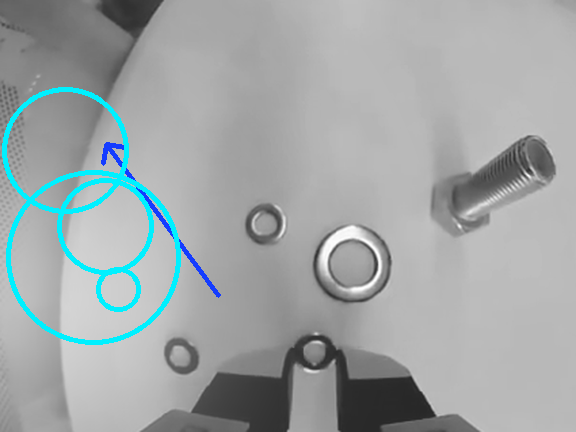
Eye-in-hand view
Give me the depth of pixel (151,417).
11.5 centimeters.
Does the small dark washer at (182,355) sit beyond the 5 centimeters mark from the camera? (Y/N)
Y.
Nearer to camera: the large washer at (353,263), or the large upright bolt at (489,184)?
The large upright bolt.
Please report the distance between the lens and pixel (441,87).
15.1 centimeters.
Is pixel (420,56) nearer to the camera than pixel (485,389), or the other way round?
Pixel (485,389).
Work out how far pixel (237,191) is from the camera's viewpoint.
14.1 centimeters.
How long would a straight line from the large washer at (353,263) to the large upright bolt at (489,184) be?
7.0 centimeters.
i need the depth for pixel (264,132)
14.8 centimeters.
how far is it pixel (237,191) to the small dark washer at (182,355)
8.7 centimeters.
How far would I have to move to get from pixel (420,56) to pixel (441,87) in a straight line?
2.8 centimeters.
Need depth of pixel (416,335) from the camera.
11.9 centimeters.
